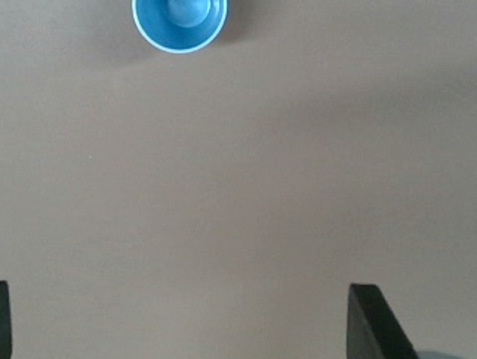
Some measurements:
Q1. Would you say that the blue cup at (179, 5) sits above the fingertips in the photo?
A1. Yes.

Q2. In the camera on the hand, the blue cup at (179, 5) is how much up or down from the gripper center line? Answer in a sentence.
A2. Seen from the wrist camera, the blue cup at (179, 5) sits off the gripper axis vertically, at 12.1 cm up.

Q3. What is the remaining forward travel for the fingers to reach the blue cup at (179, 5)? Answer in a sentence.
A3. Looking down the gripper's axis, the fingertips are behind the blue cup at (179, 5) by 41.3 cm.

